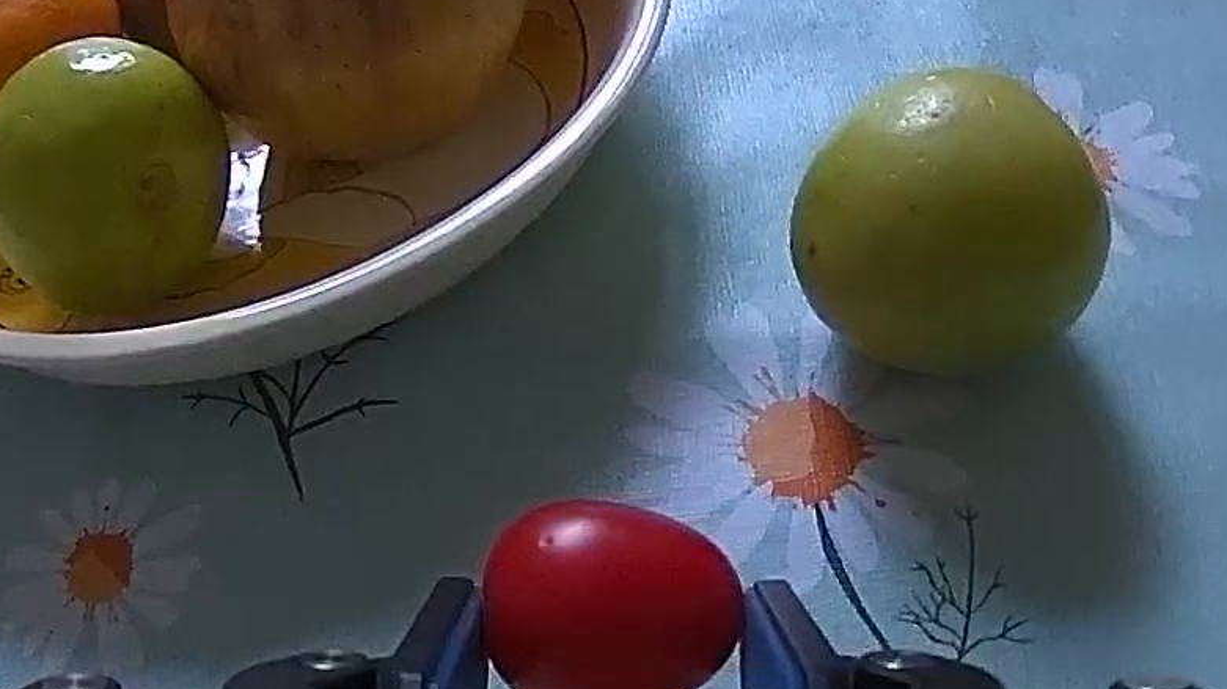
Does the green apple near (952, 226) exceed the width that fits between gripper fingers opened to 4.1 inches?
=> no
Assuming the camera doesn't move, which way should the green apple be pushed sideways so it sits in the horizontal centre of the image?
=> left
